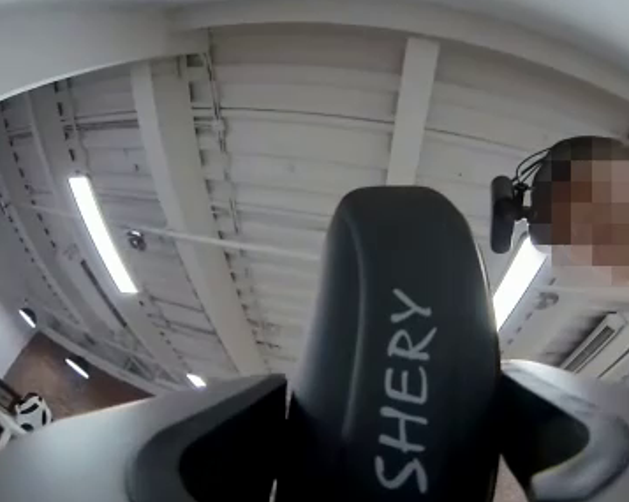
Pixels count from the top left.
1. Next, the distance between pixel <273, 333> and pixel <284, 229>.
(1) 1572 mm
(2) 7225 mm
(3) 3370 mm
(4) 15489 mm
1
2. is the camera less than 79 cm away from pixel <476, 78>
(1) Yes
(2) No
2
